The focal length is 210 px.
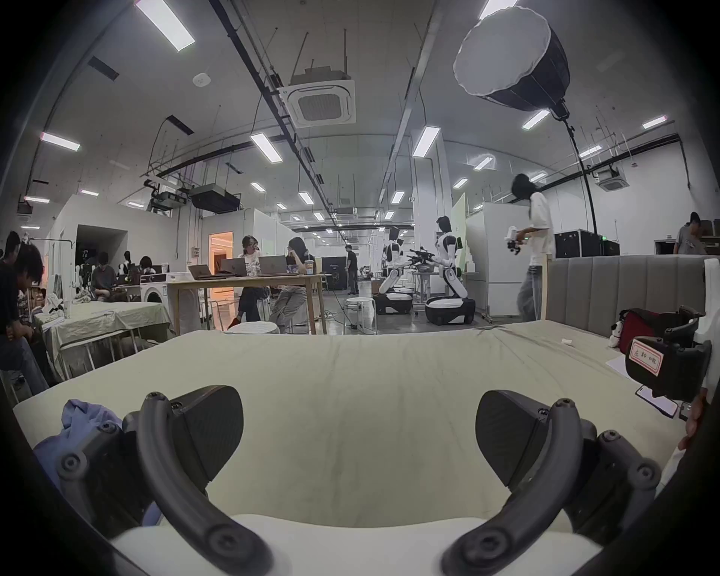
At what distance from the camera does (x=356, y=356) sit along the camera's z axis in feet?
2.305

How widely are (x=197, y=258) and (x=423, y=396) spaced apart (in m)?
8.201

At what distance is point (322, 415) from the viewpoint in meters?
0.378

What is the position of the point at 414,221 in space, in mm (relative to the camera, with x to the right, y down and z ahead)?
(1546, -1955, 5859)

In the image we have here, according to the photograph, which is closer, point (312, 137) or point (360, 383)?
point (360, 383)

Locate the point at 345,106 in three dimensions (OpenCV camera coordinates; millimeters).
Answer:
(-217, -2681, 2388)

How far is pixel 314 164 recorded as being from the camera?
7065 mm

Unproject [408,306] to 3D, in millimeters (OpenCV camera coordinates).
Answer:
(819, 311, 3617)

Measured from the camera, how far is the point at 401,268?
3.694 metres

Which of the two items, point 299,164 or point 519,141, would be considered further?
point 299,164

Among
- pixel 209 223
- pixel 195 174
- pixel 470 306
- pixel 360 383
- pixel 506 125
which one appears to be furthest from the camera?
pixel 209 223

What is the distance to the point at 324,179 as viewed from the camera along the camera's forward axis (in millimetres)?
8161

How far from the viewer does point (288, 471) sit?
0.735 feet

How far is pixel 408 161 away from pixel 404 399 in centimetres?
769.7

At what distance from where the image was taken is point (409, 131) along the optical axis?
5200mm

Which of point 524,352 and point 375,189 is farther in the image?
point 375,189

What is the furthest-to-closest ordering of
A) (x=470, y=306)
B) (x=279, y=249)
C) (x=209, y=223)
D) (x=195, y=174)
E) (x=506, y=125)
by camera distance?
(x=279, y=249)
(x=209, y=223)
(x=195, y=174)
(x=506, y=125)
(x=470, y=306)

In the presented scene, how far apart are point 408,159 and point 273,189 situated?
5.554 metres

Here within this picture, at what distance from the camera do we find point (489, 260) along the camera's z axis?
2.719 meters

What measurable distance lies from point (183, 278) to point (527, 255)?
15.228ft

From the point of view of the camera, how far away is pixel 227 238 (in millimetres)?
6492

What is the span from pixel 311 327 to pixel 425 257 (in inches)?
67.93

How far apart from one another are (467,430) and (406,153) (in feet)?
25.070
